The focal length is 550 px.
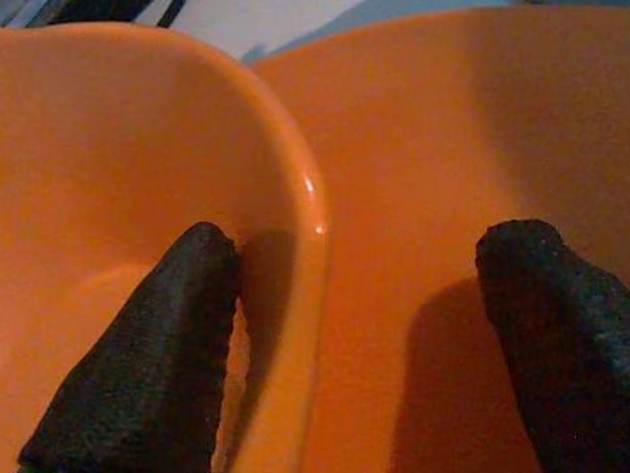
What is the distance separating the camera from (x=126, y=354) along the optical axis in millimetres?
67

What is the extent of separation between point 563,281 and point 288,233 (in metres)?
0.040

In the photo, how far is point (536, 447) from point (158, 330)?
5.6 cm

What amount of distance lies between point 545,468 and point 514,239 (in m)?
0.034

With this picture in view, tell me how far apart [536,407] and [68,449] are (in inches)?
2.47

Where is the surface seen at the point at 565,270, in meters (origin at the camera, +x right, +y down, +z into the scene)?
(0.035, 0.005, 0.077)

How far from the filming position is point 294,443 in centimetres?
6.7

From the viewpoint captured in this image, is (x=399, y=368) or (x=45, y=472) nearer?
(x=45, y=472)

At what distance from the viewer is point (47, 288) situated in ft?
0.533

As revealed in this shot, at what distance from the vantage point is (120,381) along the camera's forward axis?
0.064 metres

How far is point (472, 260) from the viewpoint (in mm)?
108

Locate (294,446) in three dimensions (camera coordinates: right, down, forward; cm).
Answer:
(-0.3, 2.5, 6.7)

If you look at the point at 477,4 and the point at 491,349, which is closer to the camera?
the point at 491,349

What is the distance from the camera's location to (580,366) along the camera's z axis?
0.225 feet

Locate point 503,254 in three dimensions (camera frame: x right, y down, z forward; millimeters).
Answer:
(31, 3, 91)

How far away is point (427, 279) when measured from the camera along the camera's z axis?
4.34 inches

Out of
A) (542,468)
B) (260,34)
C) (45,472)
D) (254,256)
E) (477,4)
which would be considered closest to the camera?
(45,472)

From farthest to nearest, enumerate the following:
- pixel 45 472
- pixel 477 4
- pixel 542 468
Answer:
1. pixel 477 4
2. pixel 542 468
3. pixel 45 472

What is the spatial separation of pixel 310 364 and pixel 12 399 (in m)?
0.121

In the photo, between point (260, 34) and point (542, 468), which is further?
point (260, 34)

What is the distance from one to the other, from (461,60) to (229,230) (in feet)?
0.226

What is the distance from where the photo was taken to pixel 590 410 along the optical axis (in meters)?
0.067

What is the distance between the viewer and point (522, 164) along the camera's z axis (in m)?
0.112
